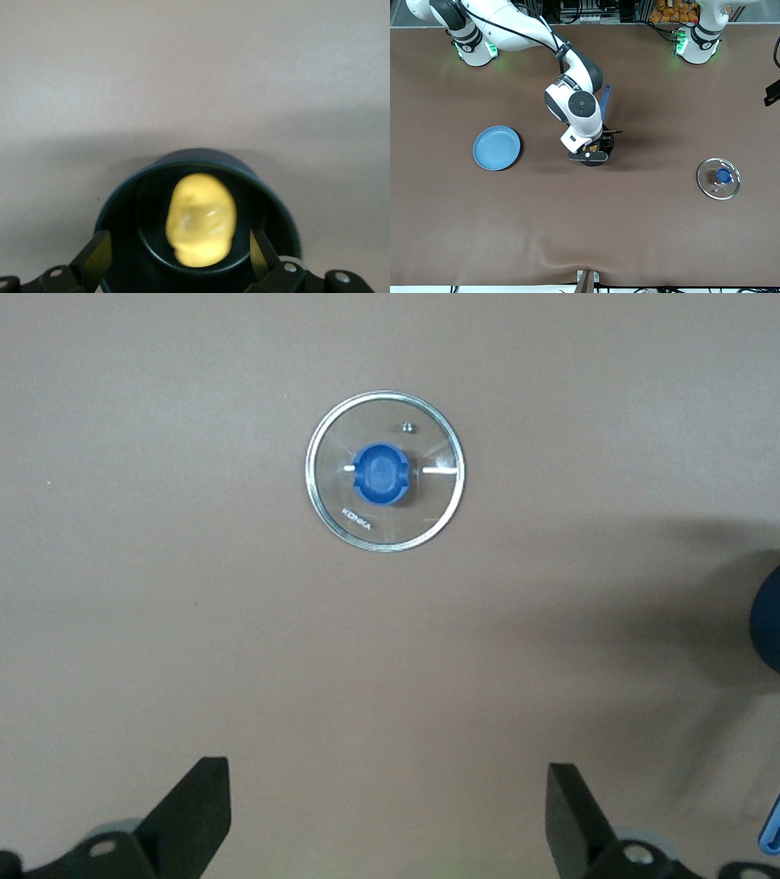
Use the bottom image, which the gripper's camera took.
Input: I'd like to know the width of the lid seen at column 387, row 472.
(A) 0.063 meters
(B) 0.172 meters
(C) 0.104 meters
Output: B
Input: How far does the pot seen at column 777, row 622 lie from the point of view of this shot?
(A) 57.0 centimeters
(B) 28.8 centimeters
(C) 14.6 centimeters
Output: A
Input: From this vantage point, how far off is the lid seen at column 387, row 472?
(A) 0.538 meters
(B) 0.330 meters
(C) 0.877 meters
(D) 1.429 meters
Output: A
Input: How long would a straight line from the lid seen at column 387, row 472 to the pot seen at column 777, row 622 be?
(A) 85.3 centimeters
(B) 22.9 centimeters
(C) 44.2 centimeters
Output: C
